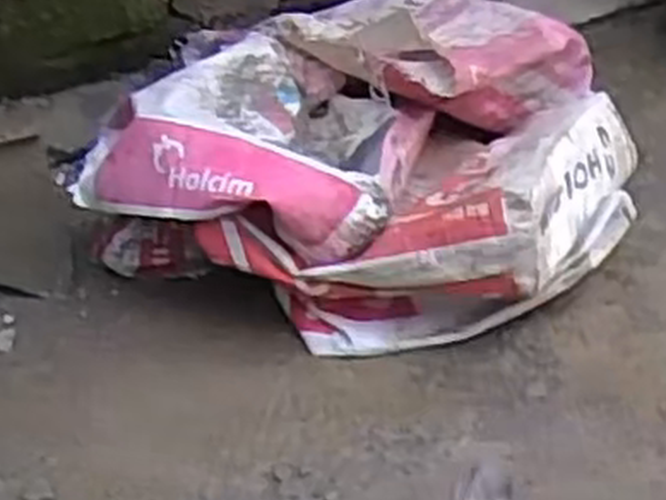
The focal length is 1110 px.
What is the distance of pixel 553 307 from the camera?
3.676 ft

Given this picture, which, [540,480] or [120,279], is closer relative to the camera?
[540,480]

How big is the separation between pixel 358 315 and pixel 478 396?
145 millimetres

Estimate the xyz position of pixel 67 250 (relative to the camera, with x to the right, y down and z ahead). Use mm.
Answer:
(-288, 1, 1196)

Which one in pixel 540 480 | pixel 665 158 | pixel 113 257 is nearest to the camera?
pixel 540 480

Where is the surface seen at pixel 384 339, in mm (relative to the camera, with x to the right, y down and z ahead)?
(50, 88, 1089)

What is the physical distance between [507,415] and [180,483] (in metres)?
0.296

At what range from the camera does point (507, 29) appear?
1.273 meters

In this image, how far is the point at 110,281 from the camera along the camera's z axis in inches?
46.98

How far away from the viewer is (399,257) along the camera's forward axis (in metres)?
1.026

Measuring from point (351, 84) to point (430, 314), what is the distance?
31.2 centimetres

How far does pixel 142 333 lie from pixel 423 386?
0.298m

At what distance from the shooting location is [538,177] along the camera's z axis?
106.1cm

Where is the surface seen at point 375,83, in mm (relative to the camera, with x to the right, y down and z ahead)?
(48, -186, 1228)

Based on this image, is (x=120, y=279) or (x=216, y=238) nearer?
(x=216, y=238)

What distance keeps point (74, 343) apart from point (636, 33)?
98.8 centimetres

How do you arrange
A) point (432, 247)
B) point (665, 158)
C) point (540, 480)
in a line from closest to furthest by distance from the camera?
point (540, 480), point (432, 247), point (665, 158)

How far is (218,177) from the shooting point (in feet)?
3.357

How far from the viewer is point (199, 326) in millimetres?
1135

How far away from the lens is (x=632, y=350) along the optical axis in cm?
107.2

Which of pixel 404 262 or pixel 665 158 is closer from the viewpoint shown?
pixel 404 262

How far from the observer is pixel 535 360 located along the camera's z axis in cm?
106.6

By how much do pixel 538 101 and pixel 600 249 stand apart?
28.5 centimetres
